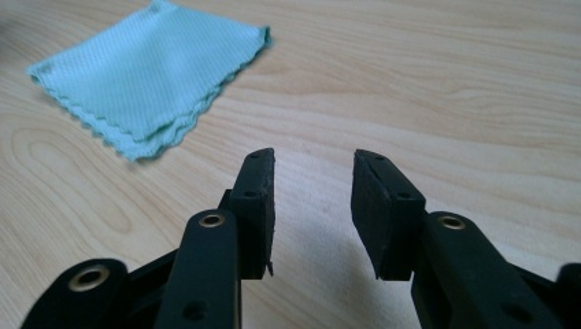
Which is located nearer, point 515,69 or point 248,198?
point 248,198

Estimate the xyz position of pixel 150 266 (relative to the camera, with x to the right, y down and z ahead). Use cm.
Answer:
(-3.2, 2.3, 6.7)

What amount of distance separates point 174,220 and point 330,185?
0.07 metres

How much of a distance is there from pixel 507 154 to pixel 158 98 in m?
0.20

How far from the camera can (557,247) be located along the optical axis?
0.363 feet

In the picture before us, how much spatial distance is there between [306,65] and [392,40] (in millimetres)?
61

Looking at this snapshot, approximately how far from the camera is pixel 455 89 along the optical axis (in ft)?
0.54

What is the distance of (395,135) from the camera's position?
0.495 ft

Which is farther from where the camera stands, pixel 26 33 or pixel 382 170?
pixel 26 33

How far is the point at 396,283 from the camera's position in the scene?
11.0 centimetres

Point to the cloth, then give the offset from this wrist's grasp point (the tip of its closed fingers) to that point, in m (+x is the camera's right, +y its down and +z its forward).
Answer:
(147, 76), offset (-0.109, -0.068, 0.095)

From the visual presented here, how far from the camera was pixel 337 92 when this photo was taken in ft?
0.57

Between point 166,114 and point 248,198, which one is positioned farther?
point 166,114

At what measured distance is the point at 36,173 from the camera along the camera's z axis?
166 mm

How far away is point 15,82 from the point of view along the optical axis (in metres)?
0.22

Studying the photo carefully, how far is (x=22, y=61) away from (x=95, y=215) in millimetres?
191

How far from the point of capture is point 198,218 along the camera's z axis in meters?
0.07

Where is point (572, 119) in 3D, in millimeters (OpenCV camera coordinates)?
(136, -21, 143)
